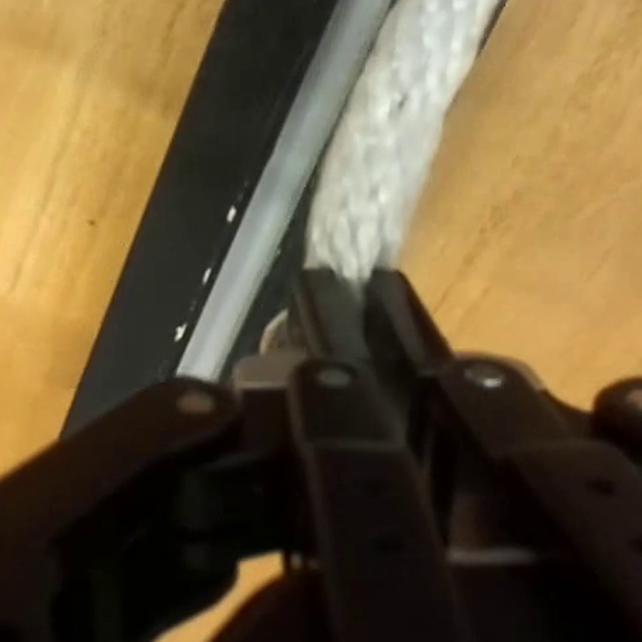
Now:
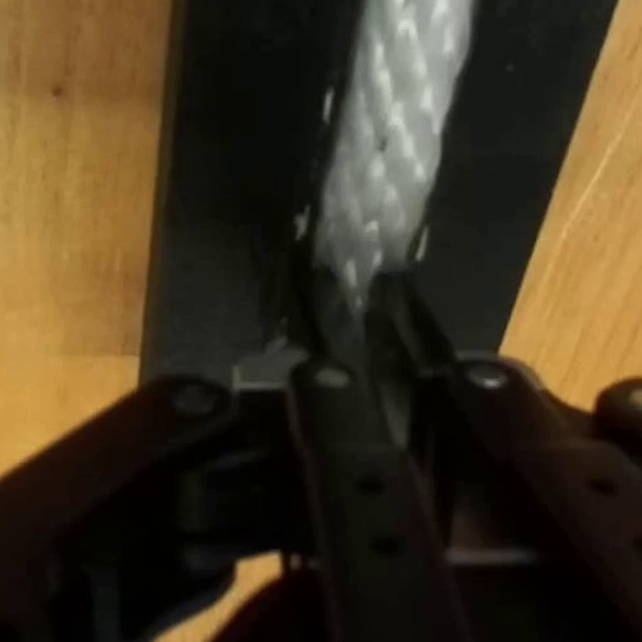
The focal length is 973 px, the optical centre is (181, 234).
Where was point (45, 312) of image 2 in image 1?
[43, 349]
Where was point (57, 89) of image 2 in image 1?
[92, 222]
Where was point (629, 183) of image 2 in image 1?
hidden
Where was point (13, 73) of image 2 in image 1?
[71, 204]
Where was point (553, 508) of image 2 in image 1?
on the gripper
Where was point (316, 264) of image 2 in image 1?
moved
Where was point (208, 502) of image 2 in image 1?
on the gripper
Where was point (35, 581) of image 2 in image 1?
on the gripper
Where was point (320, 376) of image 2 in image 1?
on the gripper
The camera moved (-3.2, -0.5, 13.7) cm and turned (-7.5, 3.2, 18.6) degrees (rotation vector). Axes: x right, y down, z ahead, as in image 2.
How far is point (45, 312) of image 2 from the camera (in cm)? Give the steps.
Same point in image 1: (43, 349)
Lens distortion: small
Without the rotation = (43, 349) rotated by (7.5, -3.2, -18.6) degrees = (13, 270)
Parallax in y = 270 − 312 = -42 px
Pixels from centre = 270 − 234 = 36 px
Depth = (focal length × move down − pixels from centre × move ahead) / parallax = (973 × (-0.5) − 36 × 13.7) / (-42) = (-486.5 − 493.2) / (-42) = -979.7 / (-42) = 23.3 cm
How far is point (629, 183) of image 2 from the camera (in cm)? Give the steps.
Same point in image 1: hidden, so can't triangulate
Depth ≈ 23.5 cm
